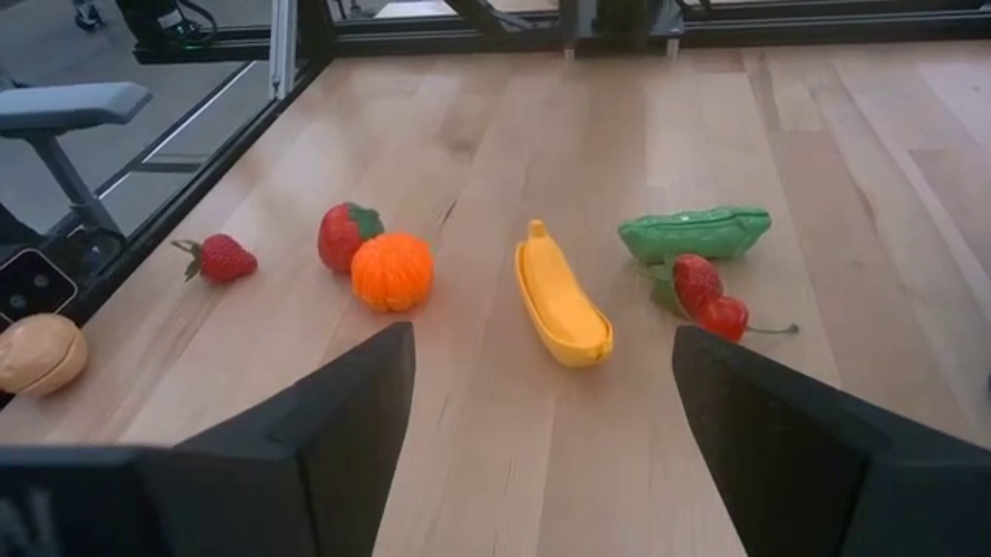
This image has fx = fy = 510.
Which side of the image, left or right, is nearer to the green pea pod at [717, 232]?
right

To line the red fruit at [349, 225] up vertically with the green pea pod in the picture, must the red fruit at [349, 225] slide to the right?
yes

